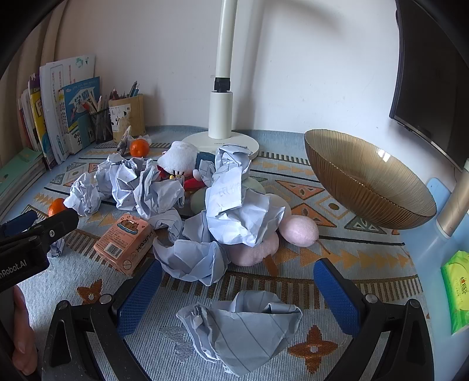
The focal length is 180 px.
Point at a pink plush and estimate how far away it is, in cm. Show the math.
Position in the image: (297, 229)
Opposite edges: (292, 244), (307, 216)
Size in the image = sqrt((307 - 292)**2 + (244 - 216)**2) = 32 px
Actual size ~ 3.0 cm
Distance = focal length * actual size / size in the image = 180 * 3.0 / 32 = 16.9 cm
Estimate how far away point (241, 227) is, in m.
0.120
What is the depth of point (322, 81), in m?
0.288
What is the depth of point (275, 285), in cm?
14.1
